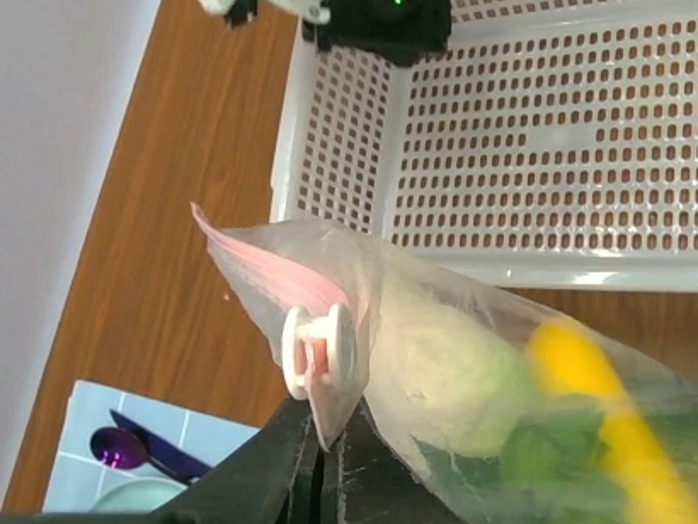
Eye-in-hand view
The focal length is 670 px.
Find the depth of point (489, 152).
Answer: About 0.514m.
Find the depth of point (22, 296).
Answer: About 0.674m.
Find the depth of point (222, 315).
Answer: About 0.599m.
